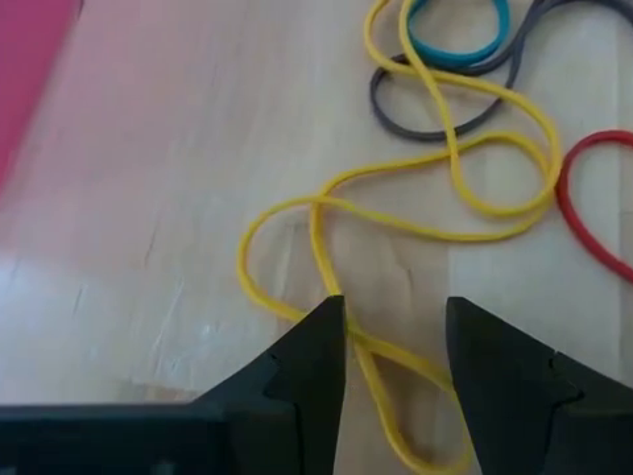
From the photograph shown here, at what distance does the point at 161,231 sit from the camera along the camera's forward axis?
5.04 inches

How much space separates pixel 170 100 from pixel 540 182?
0.112 metres

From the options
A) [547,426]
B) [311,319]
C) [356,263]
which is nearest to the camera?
[547,426]

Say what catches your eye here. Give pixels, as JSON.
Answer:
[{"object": "yellow band", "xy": [387, 210]}]

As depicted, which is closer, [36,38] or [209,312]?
[209,312]

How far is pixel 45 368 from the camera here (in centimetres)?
12.5

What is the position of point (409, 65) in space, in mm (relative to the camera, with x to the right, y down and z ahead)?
(27, -51, 124)

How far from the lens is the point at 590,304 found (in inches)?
3.98

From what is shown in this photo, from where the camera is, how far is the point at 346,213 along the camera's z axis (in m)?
0.119

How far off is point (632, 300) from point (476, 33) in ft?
0.283

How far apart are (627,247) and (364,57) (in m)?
0.091

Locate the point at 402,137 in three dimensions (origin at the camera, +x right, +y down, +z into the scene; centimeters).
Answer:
(2.5, -2.8, 12.0)

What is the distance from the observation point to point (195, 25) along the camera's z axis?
142 millimetres

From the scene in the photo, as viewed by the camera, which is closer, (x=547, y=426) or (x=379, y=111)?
(x=547, y=426)

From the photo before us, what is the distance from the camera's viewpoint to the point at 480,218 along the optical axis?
111 mm

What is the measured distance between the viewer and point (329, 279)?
0.113 m

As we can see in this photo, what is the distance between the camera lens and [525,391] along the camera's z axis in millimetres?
63

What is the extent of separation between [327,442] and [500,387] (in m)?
0.034
